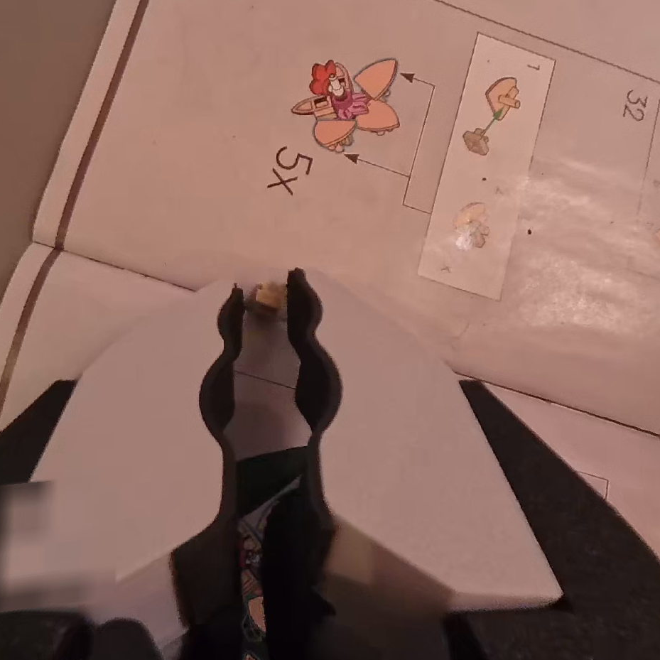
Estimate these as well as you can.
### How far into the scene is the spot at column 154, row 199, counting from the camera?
roughly 14.4 cm

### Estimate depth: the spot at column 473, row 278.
roughly 16.2 cm

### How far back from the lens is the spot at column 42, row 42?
roughly 14.2 cm

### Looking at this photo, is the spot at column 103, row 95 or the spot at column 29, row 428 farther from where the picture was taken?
the spot at column 103, row 95

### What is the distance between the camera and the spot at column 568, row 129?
roughly 17.3 cm

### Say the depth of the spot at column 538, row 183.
roughly 16.9 cm

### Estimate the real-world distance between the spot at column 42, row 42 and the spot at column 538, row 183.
roughly 14.0 cm

